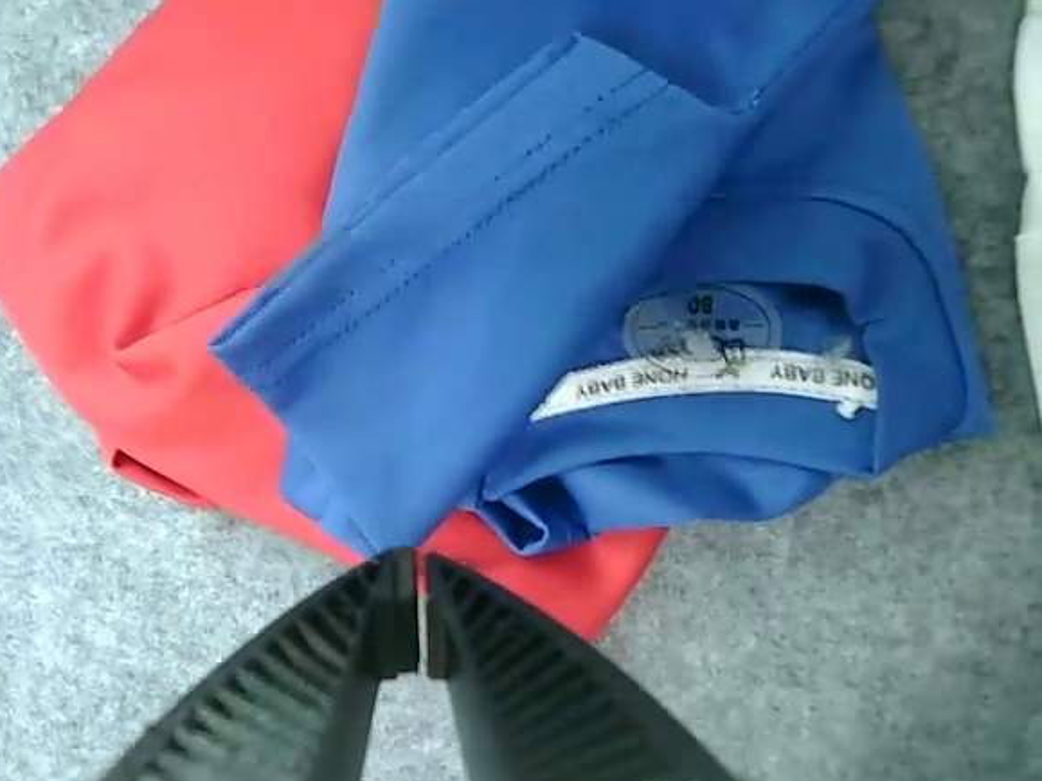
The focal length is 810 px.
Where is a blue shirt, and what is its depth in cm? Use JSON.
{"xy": [610, 272], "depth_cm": 17.8}
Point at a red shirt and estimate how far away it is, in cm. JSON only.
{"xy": [161, 200], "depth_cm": 20.2}
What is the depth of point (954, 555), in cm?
20.7
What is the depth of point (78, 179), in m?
0.207
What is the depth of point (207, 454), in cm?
20.9
